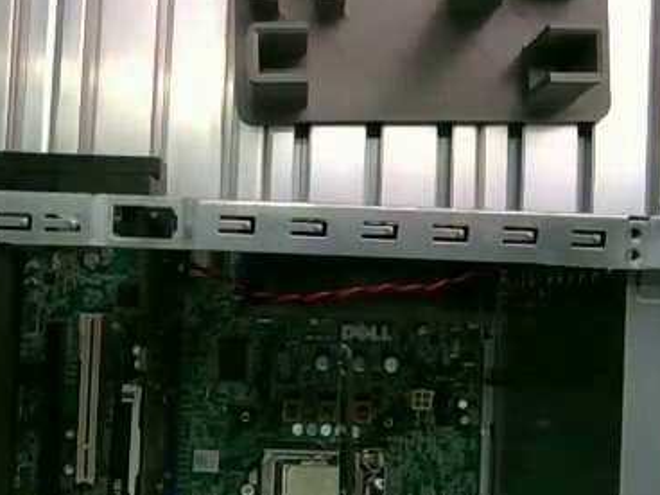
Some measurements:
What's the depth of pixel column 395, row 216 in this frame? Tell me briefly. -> Estimated at 22.1 centimeters.
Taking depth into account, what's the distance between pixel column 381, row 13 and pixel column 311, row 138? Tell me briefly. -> Roughly 7.9 centimeters in a straight line.
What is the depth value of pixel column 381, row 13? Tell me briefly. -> About 39.7 centimeters from the camera.
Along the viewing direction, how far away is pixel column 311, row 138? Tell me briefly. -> 39.4 centimeters.
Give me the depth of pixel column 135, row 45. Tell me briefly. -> Around 39.4 centimeters.
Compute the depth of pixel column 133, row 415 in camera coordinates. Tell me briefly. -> 29.5 centimeters from the camera.
